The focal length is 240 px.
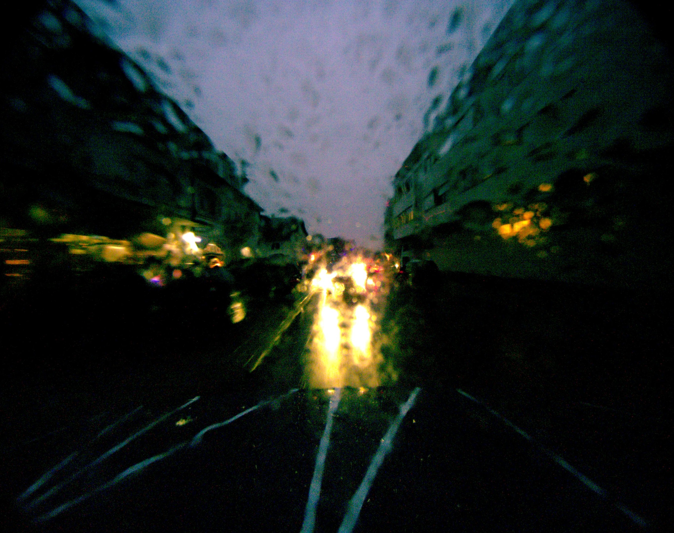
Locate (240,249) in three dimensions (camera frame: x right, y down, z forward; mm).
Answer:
(-8249, -1622, 19992)

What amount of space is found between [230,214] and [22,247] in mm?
11506

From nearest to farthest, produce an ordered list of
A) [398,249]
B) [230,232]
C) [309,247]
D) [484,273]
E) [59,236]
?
[59,236], [484,273], [230,232], [398,249], [309,247]

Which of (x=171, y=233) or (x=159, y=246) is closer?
(x=159, y=246)

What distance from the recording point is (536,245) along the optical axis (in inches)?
358

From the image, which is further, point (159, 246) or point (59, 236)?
point (159, 246)

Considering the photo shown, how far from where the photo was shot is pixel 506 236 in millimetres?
10875

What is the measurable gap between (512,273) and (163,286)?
40.7ft

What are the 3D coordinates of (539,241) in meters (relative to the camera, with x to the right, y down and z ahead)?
(7.62, -1.05, 8.96)

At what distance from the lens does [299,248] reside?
42.5 m

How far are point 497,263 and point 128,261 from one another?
17.1 metres

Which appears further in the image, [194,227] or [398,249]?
[398,249]

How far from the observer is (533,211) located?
923cm

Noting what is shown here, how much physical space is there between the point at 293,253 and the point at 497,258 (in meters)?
32.2

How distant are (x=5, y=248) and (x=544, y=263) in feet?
56.4

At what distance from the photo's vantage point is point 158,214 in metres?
8.95

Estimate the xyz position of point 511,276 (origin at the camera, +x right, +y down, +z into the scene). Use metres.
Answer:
(7.67, 0.33, 10.45)

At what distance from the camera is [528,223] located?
961 centimetres

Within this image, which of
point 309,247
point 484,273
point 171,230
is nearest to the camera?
point 171,230

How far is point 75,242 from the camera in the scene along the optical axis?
871 cm

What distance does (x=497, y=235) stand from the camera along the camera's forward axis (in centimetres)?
1140

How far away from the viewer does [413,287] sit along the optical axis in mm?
13917

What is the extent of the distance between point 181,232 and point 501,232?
1588 centimetres
